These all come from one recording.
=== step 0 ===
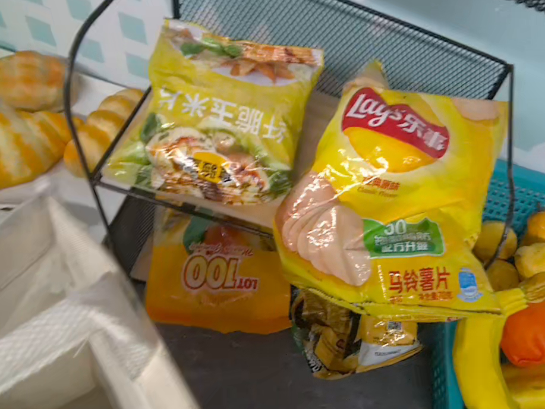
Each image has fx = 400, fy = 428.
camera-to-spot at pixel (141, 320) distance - 7.4in
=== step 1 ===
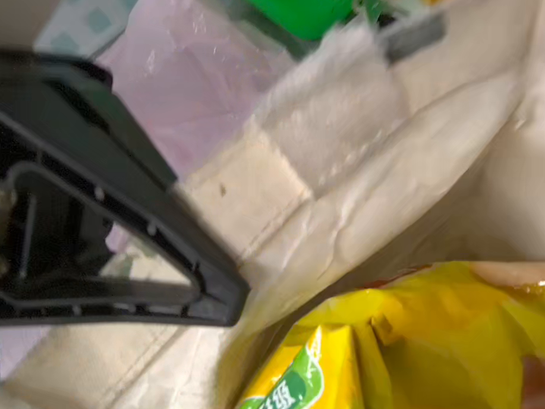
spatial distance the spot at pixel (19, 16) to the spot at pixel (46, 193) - 1.9in
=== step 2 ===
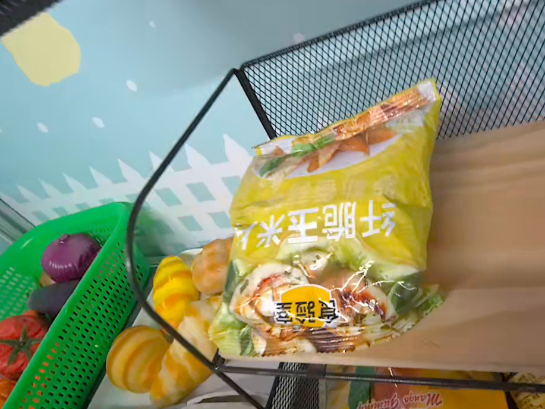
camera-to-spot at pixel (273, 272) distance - 7.7in
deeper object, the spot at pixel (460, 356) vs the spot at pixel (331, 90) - the spot at pixel (331, 90)
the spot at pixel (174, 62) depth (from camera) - 16.7in
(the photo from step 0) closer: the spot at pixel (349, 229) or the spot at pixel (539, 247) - the spot at pixel (349, 229)
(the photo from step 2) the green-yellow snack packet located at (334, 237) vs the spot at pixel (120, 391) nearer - the green-yellow snack packet located at (334, 237)
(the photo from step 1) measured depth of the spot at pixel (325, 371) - 3.5in
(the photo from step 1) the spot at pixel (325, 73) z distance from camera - 4.1in
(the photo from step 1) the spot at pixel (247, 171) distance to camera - 4.7in
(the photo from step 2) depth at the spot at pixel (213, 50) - 15.6in
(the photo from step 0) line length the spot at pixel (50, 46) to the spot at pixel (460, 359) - 23.5in
